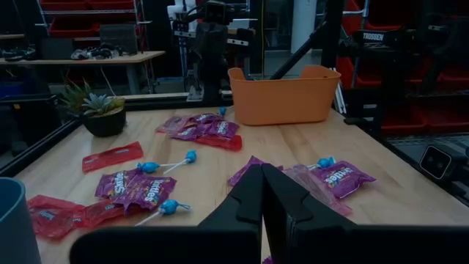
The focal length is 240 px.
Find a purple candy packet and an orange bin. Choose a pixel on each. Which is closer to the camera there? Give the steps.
Purple candy packet: at (298, 172), depth ≈ 39.0 cm
Orange bin: at (290, 101), depth ≈ 57.0 cm
Depths: 39.0 < 57.0
Answer: purple candy packet
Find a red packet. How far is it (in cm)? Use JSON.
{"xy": [129, 152], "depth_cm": 48.9}
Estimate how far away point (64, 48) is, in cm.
247.6
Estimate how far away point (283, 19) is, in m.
4.845
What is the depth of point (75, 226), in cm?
31.3
